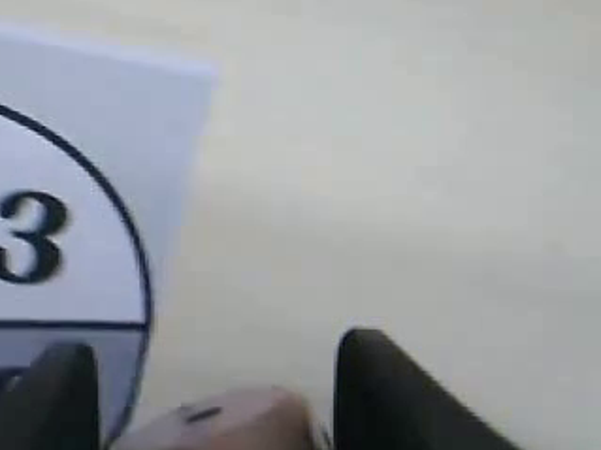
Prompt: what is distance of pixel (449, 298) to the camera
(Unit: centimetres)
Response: 23.0 cm.

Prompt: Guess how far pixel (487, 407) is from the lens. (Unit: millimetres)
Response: 234 mm.

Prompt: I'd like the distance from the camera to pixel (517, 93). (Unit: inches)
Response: 9.0 in.

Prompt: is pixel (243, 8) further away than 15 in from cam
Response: No.

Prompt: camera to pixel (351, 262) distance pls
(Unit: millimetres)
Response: 226 mm.

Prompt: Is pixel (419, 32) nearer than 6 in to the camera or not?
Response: No.

